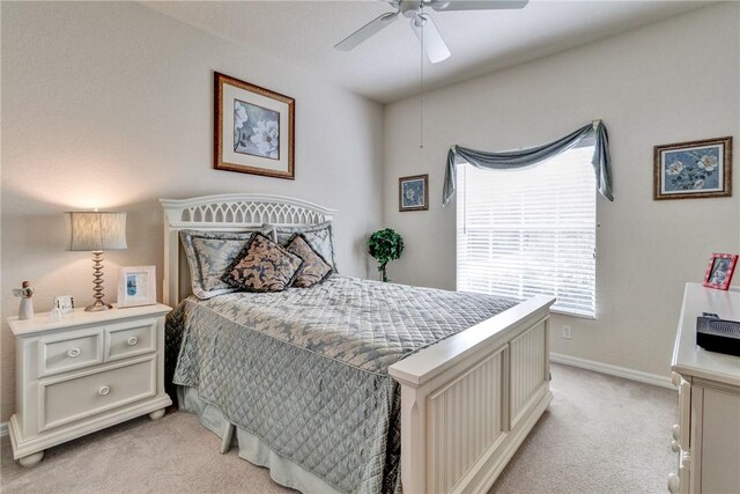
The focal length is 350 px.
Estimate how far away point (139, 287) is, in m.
2.363
